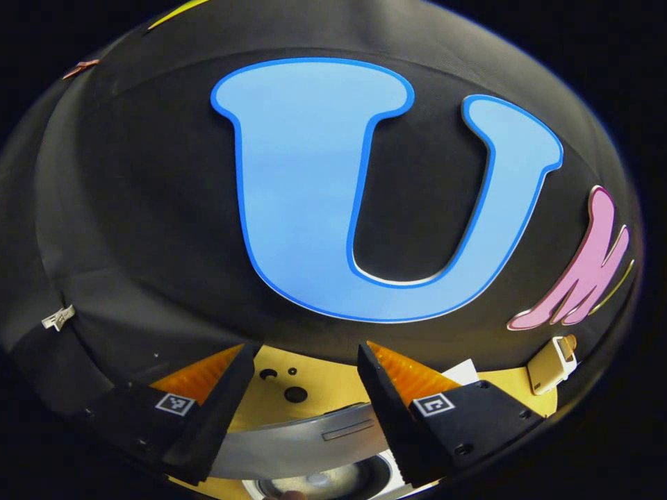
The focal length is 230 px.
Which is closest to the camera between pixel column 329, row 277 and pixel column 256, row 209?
pixel column 256, row 209
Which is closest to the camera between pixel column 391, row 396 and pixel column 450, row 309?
pixel column 391, row 396
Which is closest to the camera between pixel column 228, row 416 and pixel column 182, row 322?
pixel column 228, row 416
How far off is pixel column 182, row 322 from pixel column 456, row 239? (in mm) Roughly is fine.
~513 millimetres
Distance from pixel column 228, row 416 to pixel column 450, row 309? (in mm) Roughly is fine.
~275 millimetres
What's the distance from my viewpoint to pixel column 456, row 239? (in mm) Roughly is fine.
~208 millimetres
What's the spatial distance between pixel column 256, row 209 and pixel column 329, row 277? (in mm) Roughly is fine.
~115 millimetres
